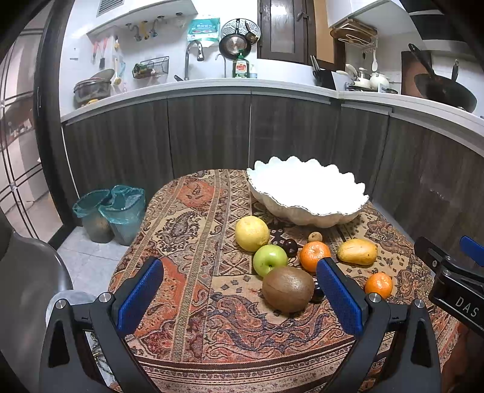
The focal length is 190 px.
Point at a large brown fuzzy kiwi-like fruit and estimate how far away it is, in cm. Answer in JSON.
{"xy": [288, 288], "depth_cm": 18.3}
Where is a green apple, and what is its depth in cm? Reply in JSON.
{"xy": [269, 257], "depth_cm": 23.5}
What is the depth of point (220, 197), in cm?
44.1
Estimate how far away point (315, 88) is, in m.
0.691
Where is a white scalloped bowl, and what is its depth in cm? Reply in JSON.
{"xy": [308, 193], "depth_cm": 46.1}
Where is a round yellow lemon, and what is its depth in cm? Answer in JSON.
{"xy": [253, 235], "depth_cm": 27.0}
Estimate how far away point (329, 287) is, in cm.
8.9
